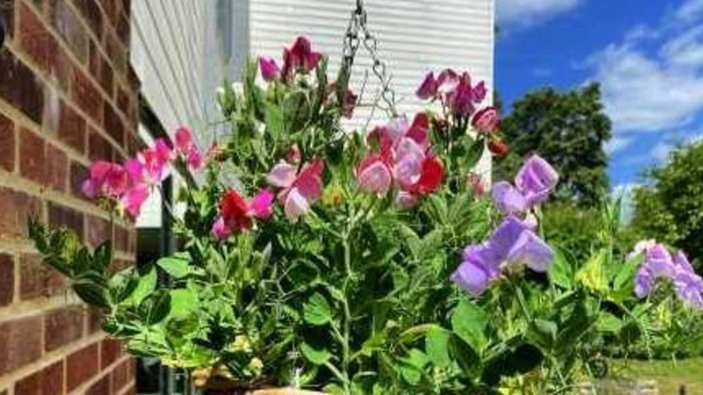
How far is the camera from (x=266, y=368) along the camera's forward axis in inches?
55.8

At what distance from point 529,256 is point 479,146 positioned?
76 cm

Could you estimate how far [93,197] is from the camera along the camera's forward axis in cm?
169

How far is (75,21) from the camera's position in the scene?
7.32 ft

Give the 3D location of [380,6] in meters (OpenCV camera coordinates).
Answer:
(0.39, -2.53, 14.94)

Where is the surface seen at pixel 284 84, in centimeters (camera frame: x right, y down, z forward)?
(-12, -19, 193)

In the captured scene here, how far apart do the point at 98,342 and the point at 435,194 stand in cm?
119

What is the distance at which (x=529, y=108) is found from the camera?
49.4 metres

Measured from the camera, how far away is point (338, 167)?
1550 millimetres

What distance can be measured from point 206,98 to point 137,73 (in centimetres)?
650

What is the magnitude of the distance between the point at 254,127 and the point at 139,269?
16.1 inches

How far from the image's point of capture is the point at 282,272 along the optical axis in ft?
5.00

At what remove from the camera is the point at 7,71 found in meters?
1.58

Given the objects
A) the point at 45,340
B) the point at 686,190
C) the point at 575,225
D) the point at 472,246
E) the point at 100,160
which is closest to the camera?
the point at 472,246

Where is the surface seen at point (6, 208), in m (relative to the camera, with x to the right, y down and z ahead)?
(-0.48, 0.02, 1.58)

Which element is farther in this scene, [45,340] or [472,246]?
[45,340]

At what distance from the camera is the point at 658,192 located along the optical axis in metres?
21.8

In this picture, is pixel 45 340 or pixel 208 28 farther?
pixel 208 28

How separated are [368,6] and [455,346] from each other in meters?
14.0

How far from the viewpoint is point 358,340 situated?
1.41 metres

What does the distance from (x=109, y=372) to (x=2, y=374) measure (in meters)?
1.27

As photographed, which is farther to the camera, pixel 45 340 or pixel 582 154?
pixel 582 154

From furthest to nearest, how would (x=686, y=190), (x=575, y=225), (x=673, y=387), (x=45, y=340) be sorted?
1. (x=686, y=190)
2. (x=673, y=387)
3. (x=575, y=225)
4. (x=45, y=340)
